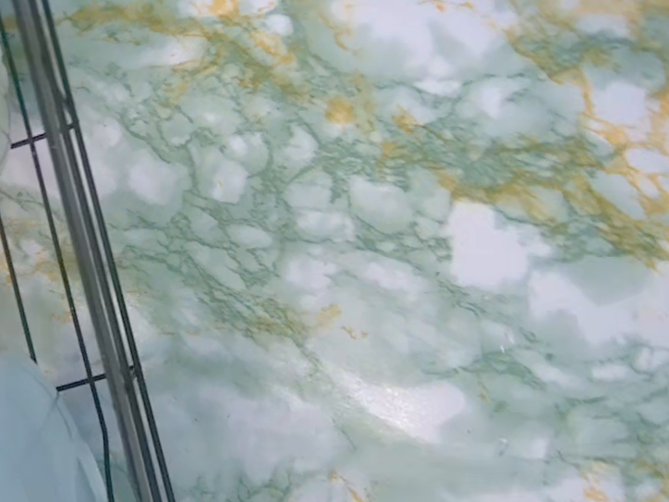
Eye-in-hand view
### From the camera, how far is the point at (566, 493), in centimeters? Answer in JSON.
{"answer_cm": 35.6}

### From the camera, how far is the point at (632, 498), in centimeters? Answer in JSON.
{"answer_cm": 36.3}

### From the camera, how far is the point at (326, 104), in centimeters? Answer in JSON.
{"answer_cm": 34.2}

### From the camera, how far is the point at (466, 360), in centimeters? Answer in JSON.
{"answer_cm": 34.9}

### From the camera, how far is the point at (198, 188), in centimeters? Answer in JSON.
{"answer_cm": 32.6}

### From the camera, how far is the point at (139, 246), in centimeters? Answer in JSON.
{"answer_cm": 31.9}

